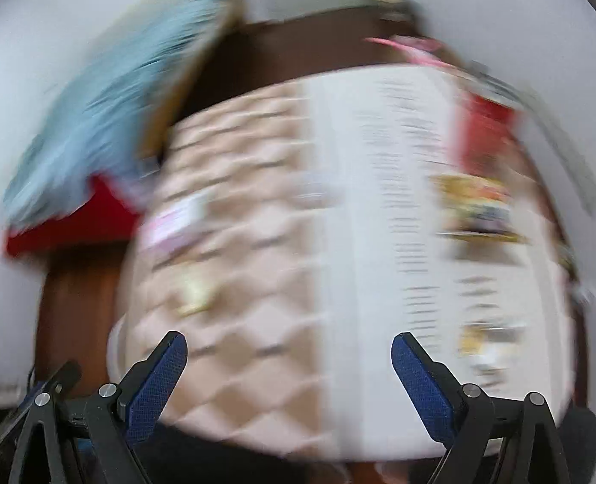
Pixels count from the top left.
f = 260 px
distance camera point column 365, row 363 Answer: 8.4 inches
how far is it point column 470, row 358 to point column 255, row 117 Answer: 17.3 inches
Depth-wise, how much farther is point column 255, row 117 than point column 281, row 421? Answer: 7.6 inches
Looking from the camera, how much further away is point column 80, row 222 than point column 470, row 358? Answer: 24.5 inches
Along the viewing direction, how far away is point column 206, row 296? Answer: 11.4 inches
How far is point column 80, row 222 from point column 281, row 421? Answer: 42.8 inches
